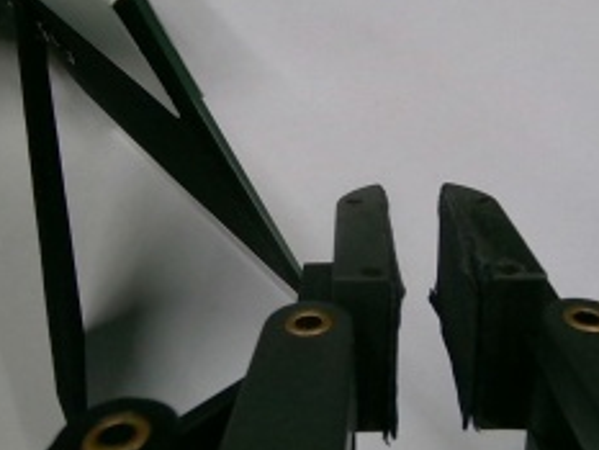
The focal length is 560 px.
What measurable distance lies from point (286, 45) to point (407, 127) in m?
0.098

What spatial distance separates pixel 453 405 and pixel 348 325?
6.08 inches

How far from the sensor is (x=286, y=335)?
0.229ft

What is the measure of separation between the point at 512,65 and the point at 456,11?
0.063 meters

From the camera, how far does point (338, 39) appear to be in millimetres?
339

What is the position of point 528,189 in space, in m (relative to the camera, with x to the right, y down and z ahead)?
(0.113, -0.018, 0.264)

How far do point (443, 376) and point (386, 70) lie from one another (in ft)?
0.604

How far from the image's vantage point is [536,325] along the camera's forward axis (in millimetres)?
74

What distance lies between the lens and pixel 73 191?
275mm

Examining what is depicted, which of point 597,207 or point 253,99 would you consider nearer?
point 597,207

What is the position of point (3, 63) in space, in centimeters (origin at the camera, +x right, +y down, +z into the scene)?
(-16.8, -9.3, 33.5)

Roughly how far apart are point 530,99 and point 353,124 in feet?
0.343

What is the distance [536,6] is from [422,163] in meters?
0.174

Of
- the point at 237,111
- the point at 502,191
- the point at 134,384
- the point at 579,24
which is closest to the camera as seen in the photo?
the point at 134,384

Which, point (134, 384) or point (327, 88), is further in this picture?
point (327, 88)

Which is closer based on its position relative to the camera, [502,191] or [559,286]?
[559,286]

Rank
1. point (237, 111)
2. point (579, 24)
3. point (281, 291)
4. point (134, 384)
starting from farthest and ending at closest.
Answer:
1. point (579, 24)
2. point (237, 111)
3. point (281, 291)
4. point (134, 384)

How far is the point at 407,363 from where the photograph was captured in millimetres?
216

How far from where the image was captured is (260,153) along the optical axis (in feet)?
0.935

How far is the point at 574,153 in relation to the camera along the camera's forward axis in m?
0.277

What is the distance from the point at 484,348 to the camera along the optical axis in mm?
77

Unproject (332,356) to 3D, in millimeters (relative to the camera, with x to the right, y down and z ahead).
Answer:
(4, 15, 66)

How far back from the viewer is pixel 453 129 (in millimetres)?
290
